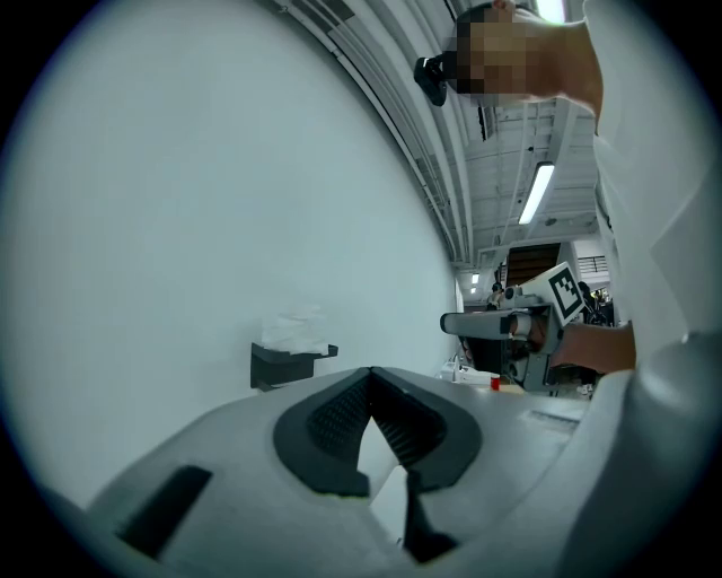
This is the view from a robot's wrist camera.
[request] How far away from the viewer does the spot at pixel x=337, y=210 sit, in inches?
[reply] 22.1 inches.
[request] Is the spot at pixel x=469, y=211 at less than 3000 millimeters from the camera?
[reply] Yes.
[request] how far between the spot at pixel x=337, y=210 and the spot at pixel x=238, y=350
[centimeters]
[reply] 51.0 centimeters.
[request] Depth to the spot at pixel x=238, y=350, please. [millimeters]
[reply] 279 millimeters.
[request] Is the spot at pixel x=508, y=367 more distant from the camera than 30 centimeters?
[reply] No.
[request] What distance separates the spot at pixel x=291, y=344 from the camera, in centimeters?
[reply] 28.6 centimeters.
